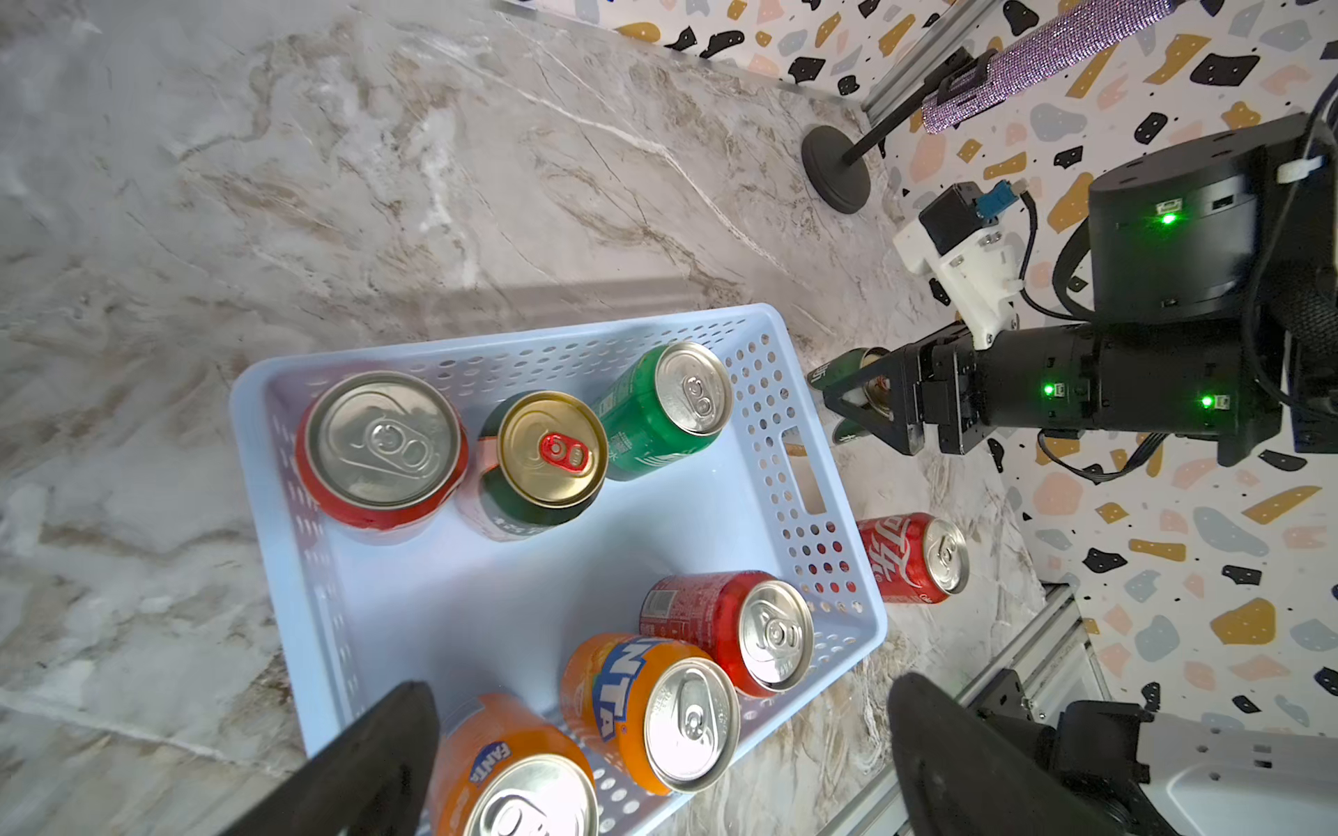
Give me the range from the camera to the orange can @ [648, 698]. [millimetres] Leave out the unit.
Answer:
216
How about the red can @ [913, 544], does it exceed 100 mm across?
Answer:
no
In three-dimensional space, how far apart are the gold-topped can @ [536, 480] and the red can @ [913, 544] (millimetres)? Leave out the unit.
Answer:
284
